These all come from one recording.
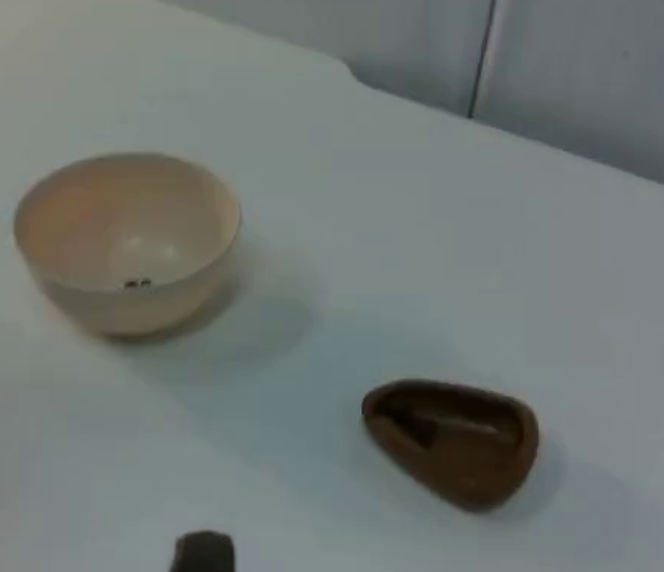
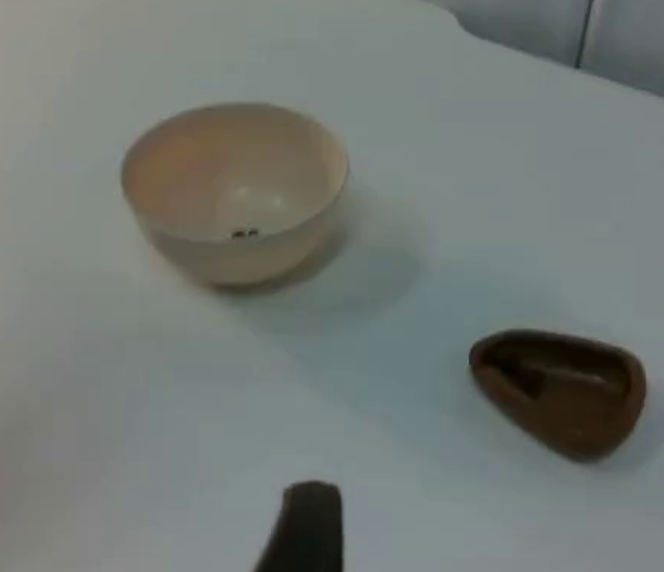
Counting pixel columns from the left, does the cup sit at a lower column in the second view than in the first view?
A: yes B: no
B
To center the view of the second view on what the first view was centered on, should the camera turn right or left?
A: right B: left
A
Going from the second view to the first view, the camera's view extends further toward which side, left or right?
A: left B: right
B
